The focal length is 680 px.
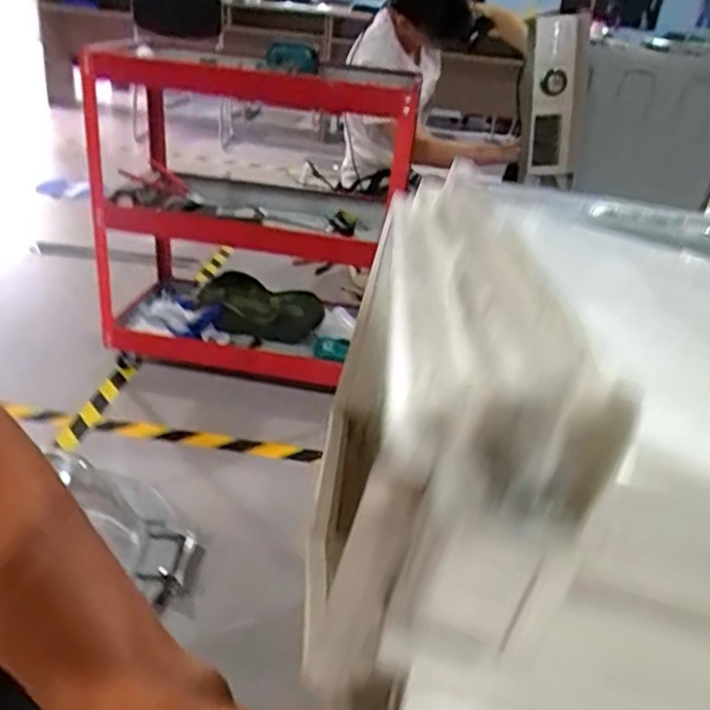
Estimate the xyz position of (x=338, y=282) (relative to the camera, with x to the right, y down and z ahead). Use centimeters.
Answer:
(-5.2, -23.7, 222.4)

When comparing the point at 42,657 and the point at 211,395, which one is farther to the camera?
the point at 211,395

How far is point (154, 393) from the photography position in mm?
1573

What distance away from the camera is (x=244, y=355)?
1583mm

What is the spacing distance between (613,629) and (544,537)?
2.5cm

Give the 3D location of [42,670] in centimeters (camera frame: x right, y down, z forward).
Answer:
(-11.6, 11.7, 25.2)

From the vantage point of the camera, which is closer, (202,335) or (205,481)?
(205,481)

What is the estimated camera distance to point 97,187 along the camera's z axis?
1416mm

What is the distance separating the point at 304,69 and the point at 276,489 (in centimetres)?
87.4

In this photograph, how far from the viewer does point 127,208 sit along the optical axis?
57.21 inches

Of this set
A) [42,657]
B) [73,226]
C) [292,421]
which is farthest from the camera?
[73,226]

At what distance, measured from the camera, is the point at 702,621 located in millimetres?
77

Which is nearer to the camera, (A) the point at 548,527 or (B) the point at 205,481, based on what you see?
(A) the point at 548,527

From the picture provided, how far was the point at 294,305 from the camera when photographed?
64.08 inches

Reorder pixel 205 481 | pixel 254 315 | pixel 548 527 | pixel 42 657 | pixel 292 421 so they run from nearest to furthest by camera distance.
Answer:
pixel 548 527, pixel 42 657, pixel 205 481, pixel 292 421, pixel 254 315

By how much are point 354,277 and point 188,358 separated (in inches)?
29.04

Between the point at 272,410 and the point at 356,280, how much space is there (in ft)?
2.477

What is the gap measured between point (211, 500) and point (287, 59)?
880mm

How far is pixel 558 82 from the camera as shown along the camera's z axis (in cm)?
157.0

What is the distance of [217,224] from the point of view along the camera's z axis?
1.448 m

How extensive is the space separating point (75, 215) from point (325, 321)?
4.648ft

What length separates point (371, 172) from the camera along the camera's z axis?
202.7 cm

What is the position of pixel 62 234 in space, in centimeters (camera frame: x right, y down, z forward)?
(-111.8, -45.9, 260.2)
